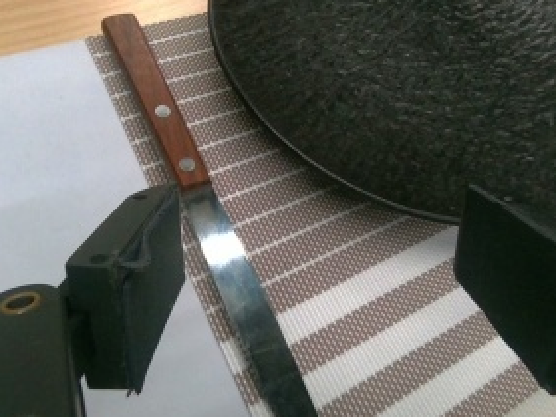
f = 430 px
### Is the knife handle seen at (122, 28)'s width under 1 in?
Yes.

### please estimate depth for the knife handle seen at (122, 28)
Approximately 193 mm.

